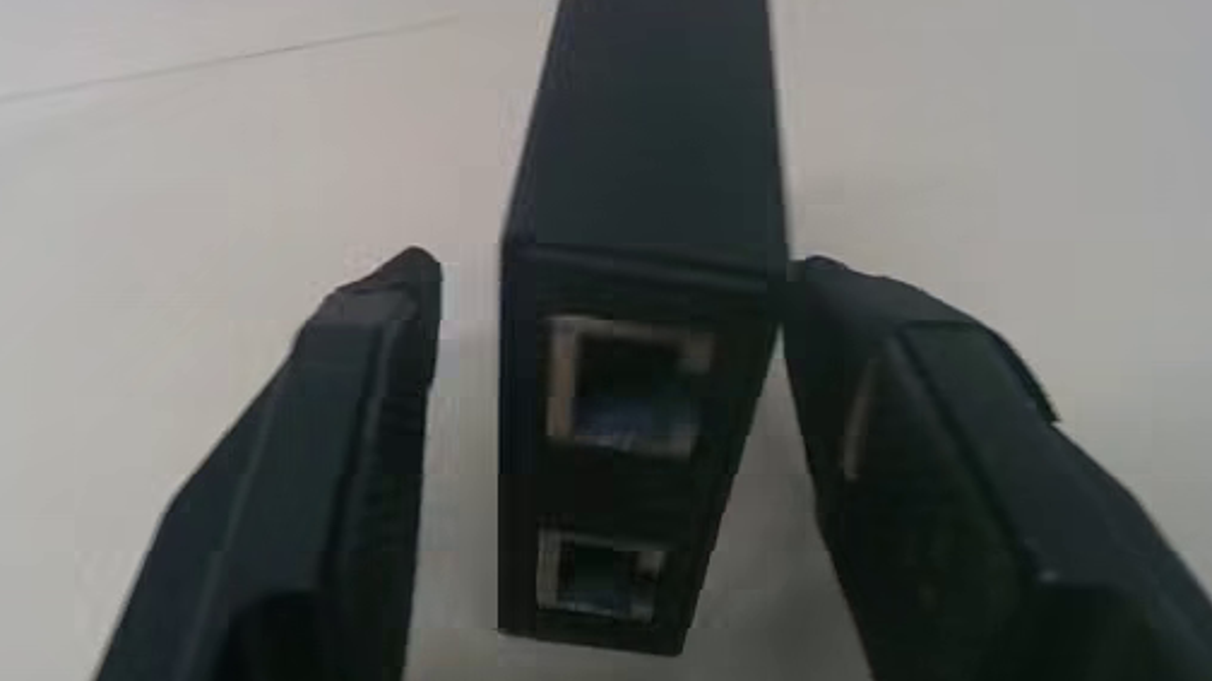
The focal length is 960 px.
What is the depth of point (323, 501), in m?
0.07
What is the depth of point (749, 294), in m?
0.07
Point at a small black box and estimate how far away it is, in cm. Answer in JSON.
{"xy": [648, 184], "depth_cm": 8.0}
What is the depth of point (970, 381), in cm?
7.2
